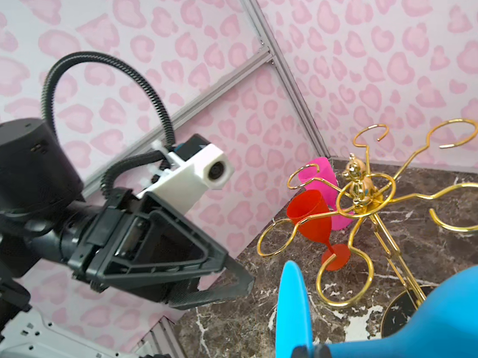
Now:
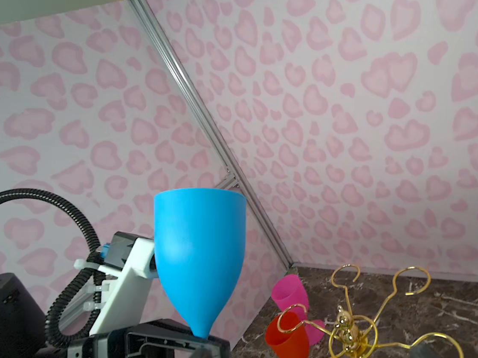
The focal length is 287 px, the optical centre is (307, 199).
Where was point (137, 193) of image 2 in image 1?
[165, 58]
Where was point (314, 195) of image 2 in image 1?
[355, 71]
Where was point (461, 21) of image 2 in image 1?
out of view
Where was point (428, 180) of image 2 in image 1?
out of view
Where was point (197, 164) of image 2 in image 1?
[227, 31]
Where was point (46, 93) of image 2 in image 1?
out of view
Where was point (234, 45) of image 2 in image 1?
out of view
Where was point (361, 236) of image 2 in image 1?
[406, 123]
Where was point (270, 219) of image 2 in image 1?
[307, 105]
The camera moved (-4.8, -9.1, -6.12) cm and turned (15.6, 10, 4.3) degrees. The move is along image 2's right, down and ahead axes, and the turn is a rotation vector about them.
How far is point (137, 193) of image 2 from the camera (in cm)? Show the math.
Same point in image 1: (165, 58)
Lens distortion: small, but non-square pixels can throw off triangulation
Estimated depth ~ 78.9 cm
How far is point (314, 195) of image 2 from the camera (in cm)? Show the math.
Same point in image 1: (355, 71)
Lens distortion: small, but non-square pixels can throw off triangulation
Estimated depth ~ 88.8 cm
